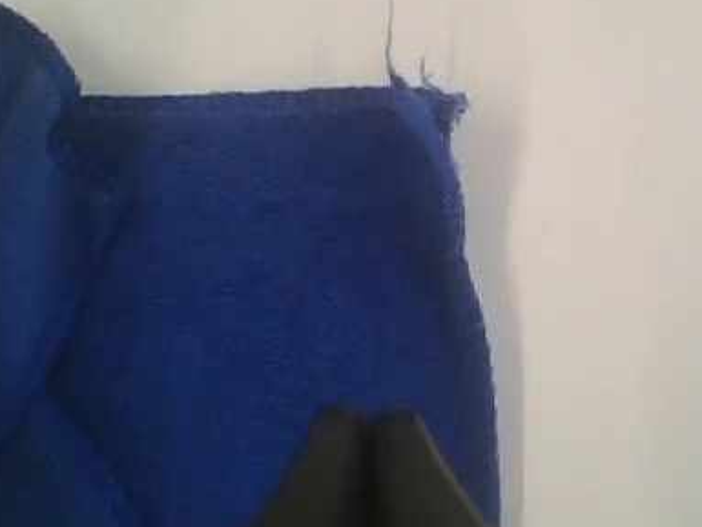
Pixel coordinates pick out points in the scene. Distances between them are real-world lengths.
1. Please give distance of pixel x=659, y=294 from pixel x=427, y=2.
9.8 cm
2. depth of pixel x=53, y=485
20.9 cm
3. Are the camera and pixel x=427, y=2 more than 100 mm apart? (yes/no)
yes
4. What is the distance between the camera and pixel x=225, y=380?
21.7 cm
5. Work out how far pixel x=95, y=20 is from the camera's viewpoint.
25.4 cm
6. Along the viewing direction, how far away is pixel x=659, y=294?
21.1 cm
